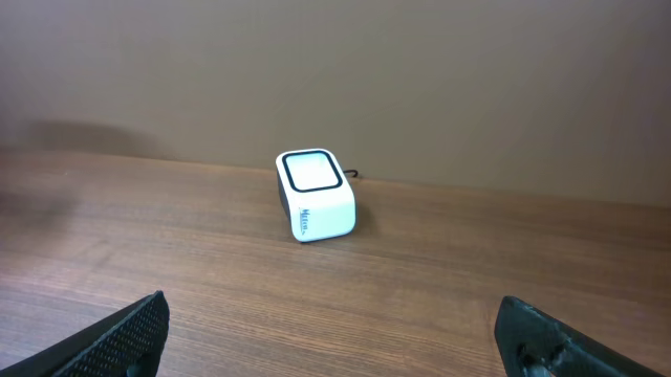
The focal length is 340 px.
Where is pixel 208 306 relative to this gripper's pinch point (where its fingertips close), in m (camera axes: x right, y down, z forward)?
(-0.127, 0.087, 0.252)

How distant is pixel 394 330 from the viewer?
1.054 feet

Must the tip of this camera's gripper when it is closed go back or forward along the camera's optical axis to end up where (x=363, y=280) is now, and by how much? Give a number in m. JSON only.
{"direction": "forward", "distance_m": 0.291}

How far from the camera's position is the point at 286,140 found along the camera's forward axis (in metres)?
0.644

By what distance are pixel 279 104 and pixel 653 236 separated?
1.978 feet

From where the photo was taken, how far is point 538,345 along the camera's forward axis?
0.076 meters

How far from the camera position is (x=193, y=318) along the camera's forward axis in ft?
1.086

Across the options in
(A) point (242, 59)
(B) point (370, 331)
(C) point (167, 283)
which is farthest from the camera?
(A) point (242, 59)

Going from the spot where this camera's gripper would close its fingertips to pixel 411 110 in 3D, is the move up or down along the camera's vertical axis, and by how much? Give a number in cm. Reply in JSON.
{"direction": "up", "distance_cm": 16.4}

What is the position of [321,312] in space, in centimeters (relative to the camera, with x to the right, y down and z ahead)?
(-1.1, 12.5, 34.1)

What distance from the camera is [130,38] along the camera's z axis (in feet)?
2.047

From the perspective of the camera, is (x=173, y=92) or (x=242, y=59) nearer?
(x=242, y=59)

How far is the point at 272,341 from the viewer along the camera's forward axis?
30.8 cm

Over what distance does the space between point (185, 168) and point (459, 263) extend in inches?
21.30

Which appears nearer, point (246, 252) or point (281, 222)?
point (246, 252)

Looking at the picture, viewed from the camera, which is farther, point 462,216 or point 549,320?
point 462,216

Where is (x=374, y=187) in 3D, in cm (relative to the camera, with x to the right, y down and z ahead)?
(7.5, 0.0, 60.2)

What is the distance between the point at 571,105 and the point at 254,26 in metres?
0.517

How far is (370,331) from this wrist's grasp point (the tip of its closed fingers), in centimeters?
24.9

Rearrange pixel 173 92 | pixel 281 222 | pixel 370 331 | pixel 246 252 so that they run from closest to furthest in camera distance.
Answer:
pixel 370 331, pixel 246 252, pixel 281 222, pixel 173 92

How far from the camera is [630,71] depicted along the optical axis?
476 mm

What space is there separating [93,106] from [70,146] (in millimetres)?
138

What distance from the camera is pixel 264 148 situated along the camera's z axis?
2.171ft

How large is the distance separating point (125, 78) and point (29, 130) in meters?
0.326

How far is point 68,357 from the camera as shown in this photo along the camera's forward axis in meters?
0.061

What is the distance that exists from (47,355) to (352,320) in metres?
0.297

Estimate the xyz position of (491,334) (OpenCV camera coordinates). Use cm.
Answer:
(14.9, 13.8, 31.7)
